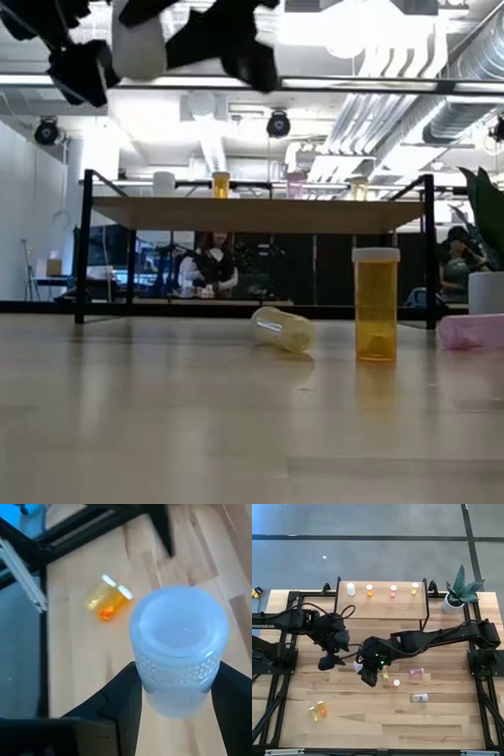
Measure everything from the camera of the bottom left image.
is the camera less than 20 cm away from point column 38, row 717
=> No.
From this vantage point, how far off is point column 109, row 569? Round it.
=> Looks like 42 cm.
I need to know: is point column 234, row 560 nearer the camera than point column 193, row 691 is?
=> No.
